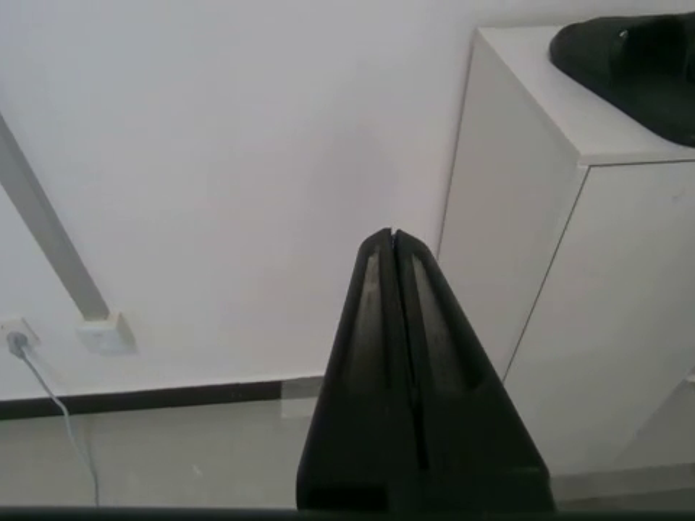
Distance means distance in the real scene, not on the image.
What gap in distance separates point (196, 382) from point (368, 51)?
781mm

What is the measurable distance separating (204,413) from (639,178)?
986 millimetres

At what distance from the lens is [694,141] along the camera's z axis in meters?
0.365

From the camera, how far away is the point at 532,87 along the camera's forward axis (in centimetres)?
45.4

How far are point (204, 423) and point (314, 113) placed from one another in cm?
75.4

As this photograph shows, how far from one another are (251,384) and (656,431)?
842 millimetres

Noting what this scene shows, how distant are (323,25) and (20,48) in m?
0.358

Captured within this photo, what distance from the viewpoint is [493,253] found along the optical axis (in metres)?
0.572

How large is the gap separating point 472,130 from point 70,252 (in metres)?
0.639

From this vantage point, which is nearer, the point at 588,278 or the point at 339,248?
the point at 588,278

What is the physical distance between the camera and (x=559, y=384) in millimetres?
610

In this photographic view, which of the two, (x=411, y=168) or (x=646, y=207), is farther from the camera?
(x=411, y=168)

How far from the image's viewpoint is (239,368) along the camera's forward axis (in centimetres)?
102.1

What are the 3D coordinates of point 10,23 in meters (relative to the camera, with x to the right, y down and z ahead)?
(-0.383, -0.270, 0.543)

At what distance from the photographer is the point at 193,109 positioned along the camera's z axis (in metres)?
0.628

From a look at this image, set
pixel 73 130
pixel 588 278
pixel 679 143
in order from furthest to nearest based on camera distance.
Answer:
pixel 73 130 → pixel 588 278 → pixel 679 143

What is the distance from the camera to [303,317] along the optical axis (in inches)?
36.60

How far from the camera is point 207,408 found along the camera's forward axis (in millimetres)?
1081

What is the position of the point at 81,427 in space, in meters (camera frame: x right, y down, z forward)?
(-0.591, 0.372, 1.049)

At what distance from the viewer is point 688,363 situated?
618 millimetres

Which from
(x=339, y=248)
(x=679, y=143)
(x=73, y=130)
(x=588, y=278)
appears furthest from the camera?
(x=339, y=248)

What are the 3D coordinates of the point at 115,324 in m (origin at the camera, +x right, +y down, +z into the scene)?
(-0.420, 0.116, 0.857)

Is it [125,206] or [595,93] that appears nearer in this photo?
[595,93]
